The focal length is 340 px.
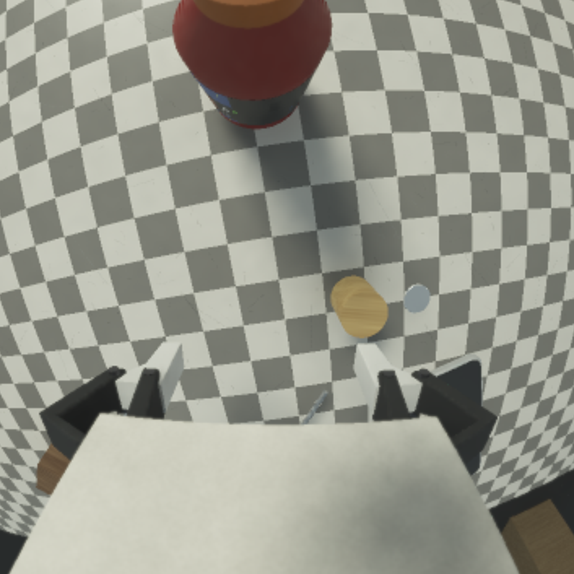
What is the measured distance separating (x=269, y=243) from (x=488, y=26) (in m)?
0.22

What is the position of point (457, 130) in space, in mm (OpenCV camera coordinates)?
(110, -100, 186)

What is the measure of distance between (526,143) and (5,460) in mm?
570

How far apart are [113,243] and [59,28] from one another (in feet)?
0.52

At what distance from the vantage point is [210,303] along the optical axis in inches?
8.32

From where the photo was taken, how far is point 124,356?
219 millimetres

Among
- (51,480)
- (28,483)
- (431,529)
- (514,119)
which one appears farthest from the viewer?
(28,483)

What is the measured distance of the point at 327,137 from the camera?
0.18m

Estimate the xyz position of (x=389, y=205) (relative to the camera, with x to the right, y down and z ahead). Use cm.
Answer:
(6.3, -5.0, 19.9)

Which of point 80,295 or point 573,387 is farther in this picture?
point 573,387

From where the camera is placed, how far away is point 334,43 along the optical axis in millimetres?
166

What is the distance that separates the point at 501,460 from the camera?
0.950 ft

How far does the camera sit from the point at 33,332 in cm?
20.9

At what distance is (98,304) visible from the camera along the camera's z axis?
206 mm

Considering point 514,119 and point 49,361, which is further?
point 49,361

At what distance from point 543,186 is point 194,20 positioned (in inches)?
9.90

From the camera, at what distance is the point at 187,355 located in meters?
0.22

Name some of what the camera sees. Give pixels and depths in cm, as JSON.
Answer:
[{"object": "cylinder", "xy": [358, 306], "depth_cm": 18.6}, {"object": "coin", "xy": [417, 298], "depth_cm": 21.8}]
